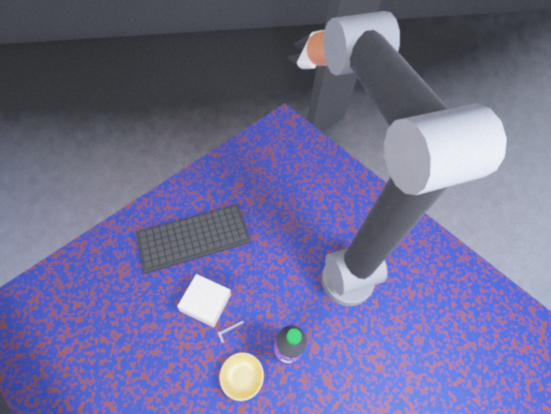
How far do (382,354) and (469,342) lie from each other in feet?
0.775

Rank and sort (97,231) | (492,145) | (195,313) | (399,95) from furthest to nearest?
(97,231), (195,313), (399,95), (492,145)

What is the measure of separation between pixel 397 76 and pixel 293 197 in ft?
1.963

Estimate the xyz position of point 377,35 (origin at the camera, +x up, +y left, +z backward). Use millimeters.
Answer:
(320, -191, -679)

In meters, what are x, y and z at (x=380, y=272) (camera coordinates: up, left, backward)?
(-0.160, -0.257, -0.882)

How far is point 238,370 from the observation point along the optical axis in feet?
2.845

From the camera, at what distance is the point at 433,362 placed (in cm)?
90.9

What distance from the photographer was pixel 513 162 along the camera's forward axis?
2.389 meters

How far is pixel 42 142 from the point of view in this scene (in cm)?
221.9

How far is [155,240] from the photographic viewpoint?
3.330 ft

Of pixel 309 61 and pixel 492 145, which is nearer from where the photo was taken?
pixel 492 145

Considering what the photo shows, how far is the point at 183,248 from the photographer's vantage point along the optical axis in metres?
1.004

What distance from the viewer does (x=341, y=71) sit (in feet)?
2.400

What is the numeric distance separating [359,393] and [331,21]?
32.61 inches

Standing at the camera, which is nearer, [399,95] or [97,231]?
[399,95]

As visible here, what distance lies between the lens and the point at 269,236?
1.059 m

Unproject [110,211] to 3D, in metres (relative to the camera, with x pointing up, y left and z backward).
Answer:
(-0.026, 0.913, -2.007)

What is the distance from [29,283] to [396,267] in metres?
0.990

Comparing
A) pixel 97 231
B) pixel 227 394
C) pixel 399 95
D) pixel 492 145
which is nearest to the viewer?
pixel 492 145

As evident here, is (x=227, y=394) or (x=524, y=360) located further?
(x=524, y=360)

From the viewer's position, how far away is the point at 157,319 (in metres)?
0.919

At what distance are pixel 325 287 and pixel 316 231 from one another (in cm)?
17.9

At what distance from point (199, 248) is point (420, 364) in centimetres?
64.5
